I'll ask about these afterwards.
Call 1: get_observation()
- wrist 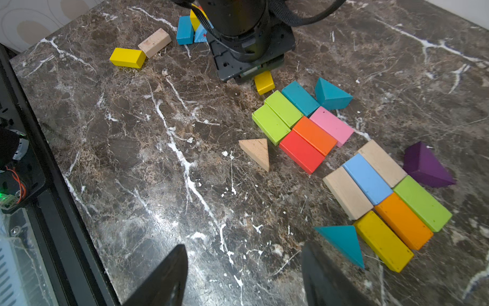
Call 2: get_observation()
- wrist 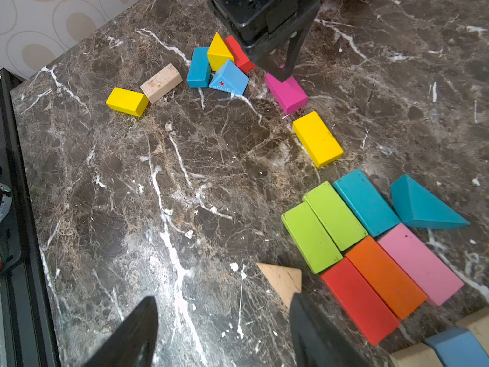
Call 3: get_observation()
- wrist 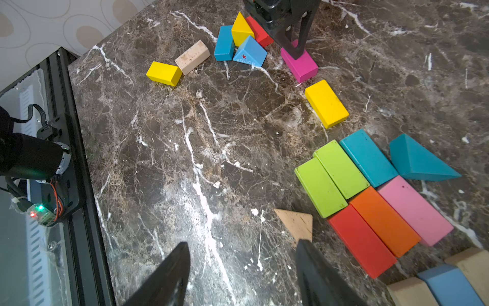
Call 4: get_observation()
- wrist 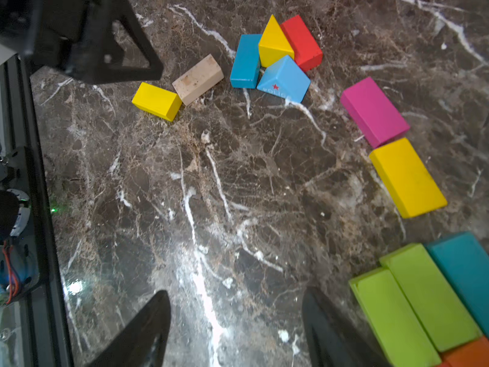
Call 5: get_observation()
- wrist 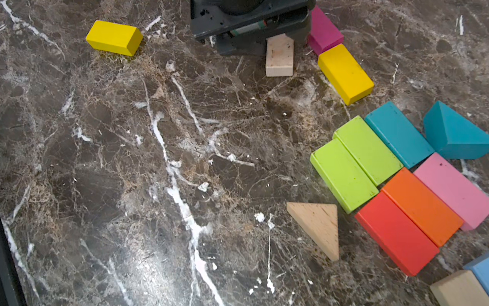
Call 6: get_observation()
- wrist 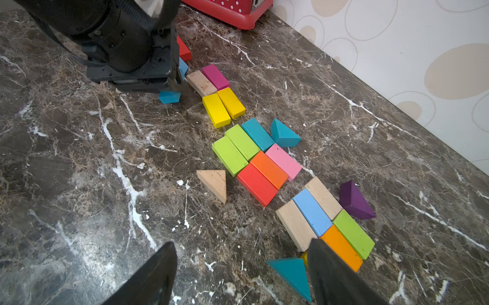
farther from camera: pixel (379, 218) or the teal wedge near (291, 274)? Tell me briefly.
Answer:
It's pixel (379, 218).
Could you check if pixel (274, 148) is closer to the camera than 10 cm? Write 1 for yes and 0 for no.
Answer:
0
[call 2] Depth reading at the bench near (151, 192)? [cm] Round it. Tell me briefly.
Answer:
Somewhere near 27 cm.
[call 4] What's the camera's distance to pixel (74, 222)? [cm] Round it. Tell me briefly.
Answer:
I'd estimate 26 cm.
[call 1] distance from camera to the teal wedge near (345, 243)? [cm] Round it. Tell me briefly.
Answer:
The teal wedge near (345, 243) sits about 20 cm away.
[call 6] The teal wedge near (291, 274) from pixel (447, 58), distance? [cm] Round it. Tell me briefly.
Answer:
Close to 51 cm.
